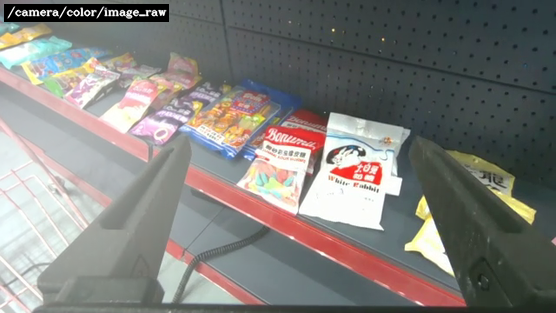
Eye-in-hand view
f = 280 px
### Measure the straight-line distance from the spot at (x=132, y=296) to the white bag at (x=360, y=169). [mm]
Approximately 457 mm.

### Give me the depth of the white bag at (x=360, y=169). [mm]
Approximately 484 mm.

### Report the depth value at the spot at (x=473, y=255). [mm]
Approximately 85 mm.

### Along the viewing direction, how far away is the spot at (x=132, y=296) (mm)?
Approximately 61 mm.

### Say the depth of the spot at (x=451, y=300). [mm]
Approximately 393 mm.

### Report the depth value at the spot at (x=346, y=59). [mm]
Approximately 571 mm.

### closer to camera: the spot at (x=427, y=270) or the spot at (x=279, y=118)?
The spot at (x=427, y=270).

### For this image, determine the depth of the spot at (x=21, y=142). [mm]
Approximately 1084 mm.

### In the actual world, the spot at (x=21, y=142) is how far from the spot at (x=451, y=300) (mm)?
Approximately 1419 mm.

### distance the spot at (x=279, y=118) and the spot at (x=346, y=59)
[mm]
Approximately 189 mm.

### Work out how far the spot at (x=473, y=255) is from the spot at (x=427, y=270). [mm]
Approximately 381 mm.

